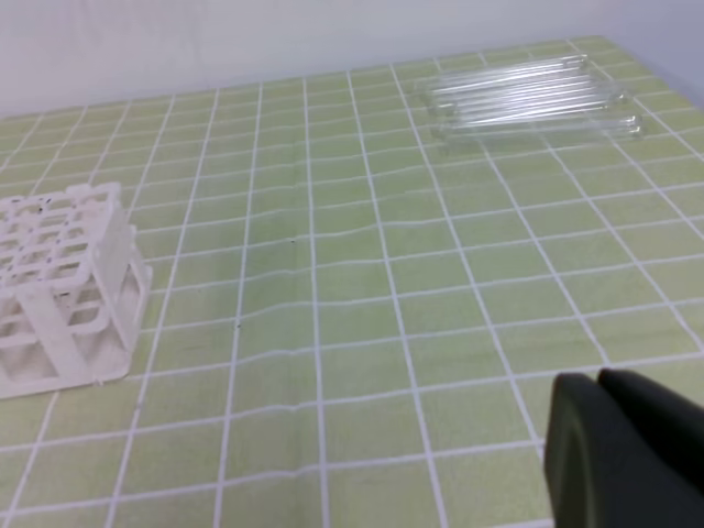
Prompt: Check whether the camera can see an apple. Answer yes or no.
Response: no

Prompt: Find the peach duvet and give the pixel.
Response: I don't see any peach duvet in this image.

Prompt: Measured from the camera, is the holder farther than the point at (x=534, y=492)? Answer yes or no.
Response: yes

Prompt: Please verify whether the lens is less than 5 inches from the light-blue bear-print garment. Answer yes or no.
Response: I can't see the light-blue bear-print garment here.

